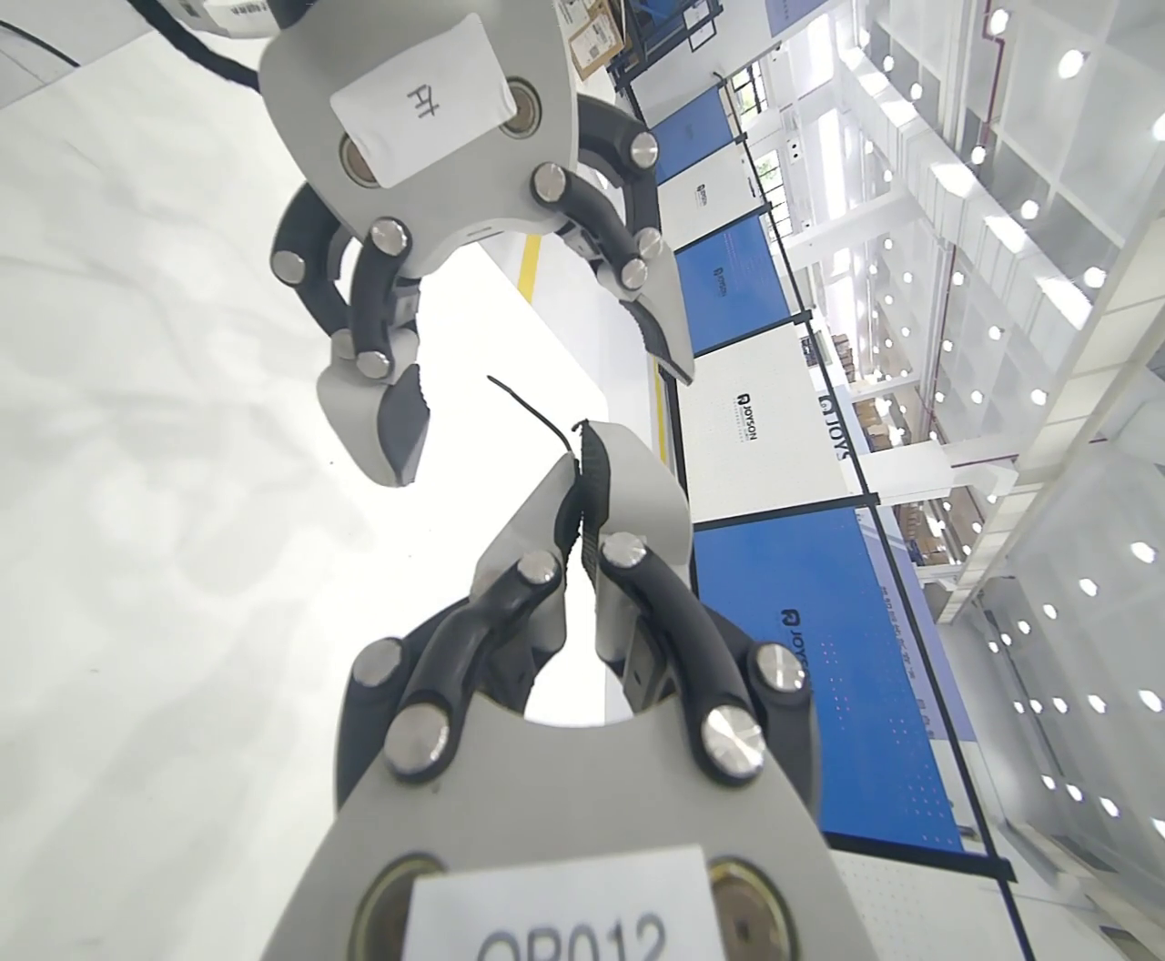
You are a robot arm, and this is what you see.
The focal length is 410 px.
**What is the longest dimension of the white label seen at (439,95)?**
About 4cm

